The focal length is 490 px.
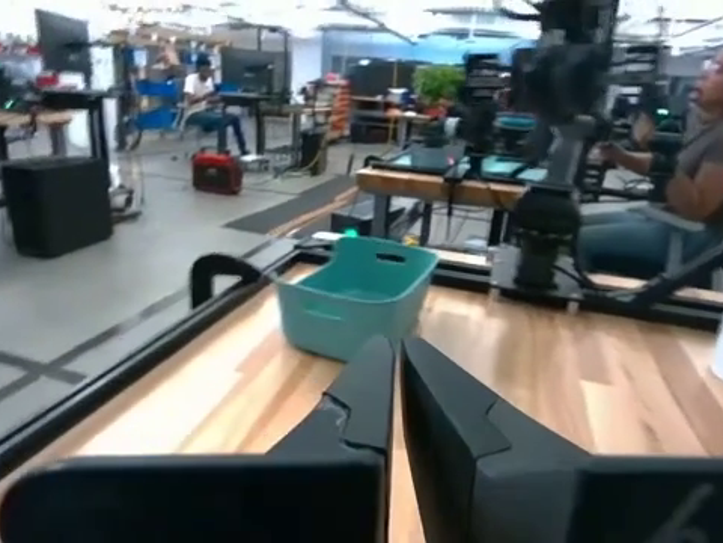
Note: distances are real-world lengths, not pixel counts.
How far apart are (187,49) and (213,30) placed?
1.079 feet

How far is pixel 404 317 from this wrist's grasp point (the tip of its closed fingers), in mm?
410

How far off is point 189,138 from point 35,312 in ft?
11.935

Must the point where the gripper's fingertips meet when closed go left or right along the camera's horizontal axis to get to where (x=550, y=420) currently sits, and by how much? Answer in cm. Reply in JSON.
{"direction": "right", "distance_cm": 16.0}

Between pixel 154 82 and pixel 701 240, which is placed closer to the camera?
pixel 701 240

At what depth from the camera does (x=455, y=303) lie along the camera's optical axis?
2.204 feet

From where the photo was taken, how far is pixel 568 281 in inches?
27.49

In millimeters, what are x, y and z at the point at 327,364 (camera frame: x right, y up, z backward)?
(-35, -95, -501)

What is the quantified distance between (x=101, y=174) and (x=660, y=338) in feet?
11.332

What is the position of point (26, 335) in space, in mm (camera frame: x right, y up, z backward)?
(-1464, -280, -2114)

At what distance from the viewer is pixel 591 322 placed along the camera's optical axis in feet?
2.114

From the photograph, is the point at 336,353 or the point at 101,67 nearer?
the point at 336,353

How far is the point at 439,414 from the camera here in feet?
0.232

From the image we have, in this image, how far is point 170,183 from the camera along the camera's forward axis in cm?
505.9

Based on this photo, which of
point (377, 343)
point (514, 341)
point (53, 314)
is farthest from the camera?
point (53, 314)

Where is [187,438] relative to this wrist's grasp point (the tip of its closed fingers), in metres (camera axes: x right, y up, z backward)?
(-0.148, -0.112, -0.274)

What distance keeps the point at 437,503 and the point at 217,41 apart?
5.770 meters

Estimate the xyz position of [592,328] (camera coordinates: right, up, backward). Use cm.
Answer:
(29.8, -7.3, -62.4)

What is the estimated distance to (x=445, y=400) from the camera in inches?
2.90

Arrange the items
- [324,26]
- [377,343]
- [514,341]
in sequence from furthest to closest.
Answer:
[324,26], [514,341], [377,343]

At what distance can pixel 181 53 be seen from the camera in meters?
4.998

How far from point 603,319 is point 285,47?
510.5cm

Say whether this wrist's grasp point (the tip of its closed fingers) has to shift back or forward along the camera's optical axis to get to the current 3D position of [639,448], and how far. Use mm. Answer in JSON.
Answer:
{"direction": "forward", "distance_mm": 296}

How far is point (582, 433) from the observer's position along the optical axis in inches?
16.55

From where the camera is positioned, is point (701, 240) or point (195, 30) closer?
point (701, 240)

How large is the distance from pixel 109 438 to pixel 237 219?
12.306 feet

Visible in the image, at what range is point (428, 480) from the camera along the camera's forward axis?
3.09 inches
